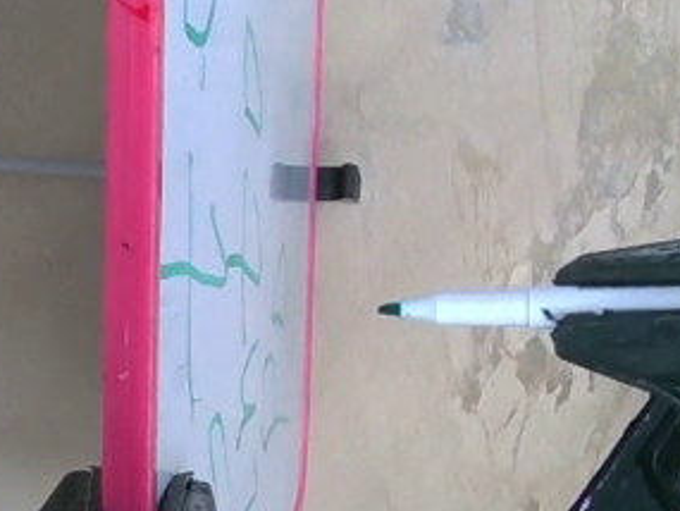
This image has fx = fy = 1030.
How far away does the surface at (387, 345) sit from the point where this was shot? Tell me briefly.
Roughly 45.6 cm from the viewpoint.

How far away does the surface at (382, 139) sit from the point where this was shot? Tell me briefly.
Roughly 44.7 cm from the viewpoint.

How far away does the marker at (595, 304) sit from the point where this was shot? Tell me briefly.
Roughly 23.8 cm from the viewpoint.

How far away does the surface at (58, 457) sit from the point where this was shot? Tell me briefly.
Roughly 34.8 cm from the viewpoint.

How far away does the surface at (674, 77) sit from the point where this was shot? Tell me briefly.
Roughly 59.1 cm from the viewpoint.

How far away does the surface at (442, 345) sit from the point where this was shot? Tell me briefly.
Roughly 48.0 cm from the viewpoint.

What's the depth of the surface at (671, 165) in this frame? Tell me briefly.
About 59.5 cm.

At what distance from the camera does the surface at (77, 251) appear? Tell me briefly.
35.0 cm or so.

